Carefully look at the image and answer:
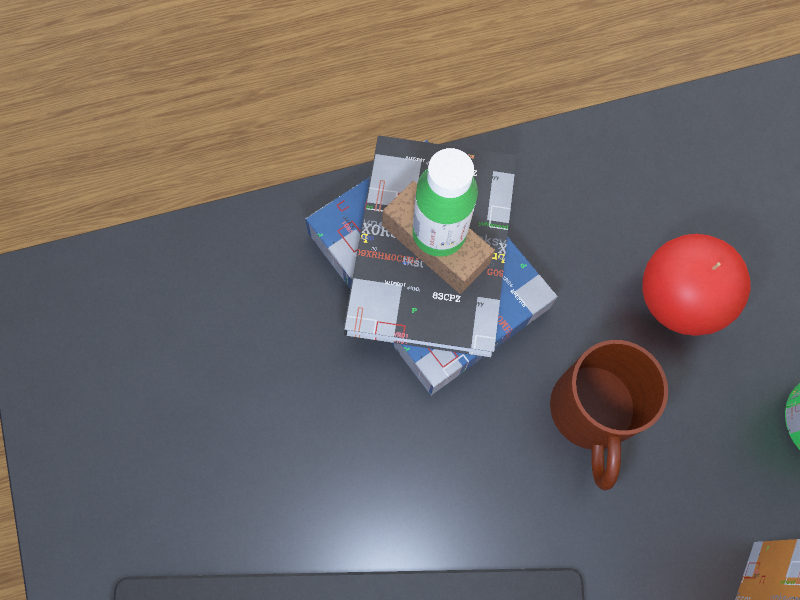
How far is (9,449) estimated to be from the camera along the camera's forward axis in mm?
656

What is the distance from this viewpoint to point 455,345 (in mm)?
638

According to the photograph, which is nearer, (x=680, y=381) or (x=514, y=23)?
(x=680, y=381)

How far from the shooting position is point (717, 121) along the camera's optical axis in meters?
0.768

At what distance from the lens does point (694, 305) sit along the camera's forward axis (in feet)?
2.096

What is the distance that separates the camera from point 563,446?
2.193 feet

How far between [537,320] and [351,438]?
0.189 meters

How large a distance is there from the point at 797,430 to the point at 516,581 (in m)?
0.260

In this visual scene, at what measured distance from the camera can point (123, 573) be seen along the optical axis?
0.628 metres

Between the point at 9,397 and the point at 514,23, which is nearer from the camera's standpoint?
the point at 9,397

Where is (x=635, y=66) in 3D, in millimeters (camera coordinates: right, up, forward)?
(536, 531, 1846)

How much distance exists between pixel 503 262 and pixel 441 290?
0.057 m

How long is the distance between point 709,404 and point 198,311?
44.0cm

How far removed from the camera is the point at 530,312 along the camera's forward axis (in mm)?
668

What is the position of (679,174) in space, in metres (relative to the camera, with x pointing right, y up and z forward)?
(0.258, 0.116, 0.750)

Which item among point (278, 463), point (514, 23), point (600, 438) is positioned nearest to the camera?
point (600, 438)

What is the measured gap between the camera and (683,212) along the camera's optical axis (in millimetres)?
738

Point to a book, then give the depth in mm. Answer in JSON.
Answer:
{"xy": [409, 285], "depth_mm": 653}
